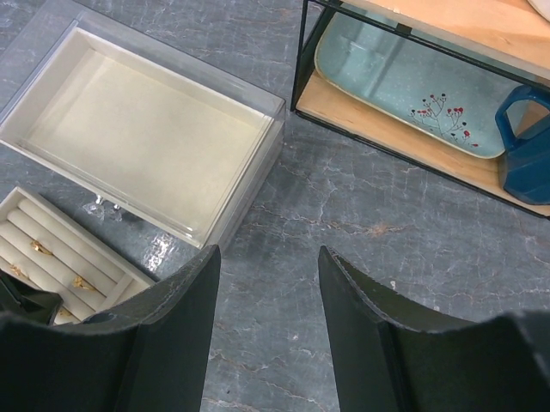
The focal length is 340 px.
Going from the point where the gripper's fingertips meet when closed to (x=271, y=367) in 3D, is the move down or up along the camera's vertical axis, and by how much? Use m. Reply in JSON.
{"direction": "down", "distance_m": 0.133}

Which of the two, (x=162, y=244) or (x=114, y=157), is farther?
(x=162, y=244)

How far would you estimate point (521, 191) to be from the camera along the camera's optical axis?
0.32 meters

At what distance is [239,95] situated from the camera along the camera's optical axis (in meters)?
0.29

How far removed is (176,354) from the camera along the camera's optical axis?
0.272 feet

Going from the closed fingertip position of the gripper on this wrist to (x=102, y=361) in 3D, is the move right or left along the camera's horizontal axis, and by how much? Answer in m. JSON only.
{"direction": "left", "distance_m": 0.024}

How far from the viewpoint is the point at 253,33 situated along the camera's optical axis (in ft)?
1.32

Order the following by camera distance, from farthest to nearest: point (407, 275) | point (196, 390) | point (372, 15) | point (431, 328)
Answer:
point (407, 275) > point (372, 15) > point (196, 390) > point (431, 328)

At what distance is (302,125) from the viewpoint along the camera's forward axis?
37.7 centimetres

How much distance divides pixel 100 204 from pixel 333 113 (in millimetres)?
269

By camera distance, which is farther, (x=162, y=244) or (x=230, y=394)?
(x=162, y=244)

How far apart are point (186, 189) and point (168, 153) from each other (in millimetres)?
41

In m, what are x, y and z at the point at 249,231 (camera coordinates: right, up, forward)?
(-0.025, -0.025, 0.350)

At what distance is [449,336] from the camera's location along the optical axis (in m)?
0.04

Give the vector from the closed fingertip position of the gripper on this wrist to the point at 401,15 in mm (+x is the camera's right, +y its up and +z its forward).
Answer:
(84, 143, 64)

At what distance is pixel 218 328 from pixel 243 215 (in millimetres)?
113

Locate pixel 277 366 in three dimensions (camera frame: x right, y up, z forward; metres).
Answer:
(0.003, -0.153, 0.320)

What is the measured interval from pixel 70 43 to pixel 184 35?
12.9 centimetres

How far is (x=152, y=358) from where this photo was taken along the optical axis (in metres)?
0.07

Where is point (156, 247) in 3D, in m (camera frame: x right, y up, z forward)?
(-0.120, -0.042, 0.346)

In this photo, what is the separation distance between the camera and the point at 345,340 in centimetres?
9.8

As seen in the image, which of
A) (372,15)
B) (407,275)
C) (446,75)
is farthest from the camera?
(446,75)

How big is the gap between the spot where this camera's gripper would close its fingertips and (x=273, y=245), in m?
0.20

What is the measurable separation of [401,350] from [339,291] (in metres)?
0.05

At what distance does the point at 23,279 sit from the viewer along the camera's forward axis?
0.32 metres

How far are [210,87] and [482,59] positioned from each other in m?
0.21

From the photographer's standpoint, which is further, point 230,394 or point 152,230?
point 152,230
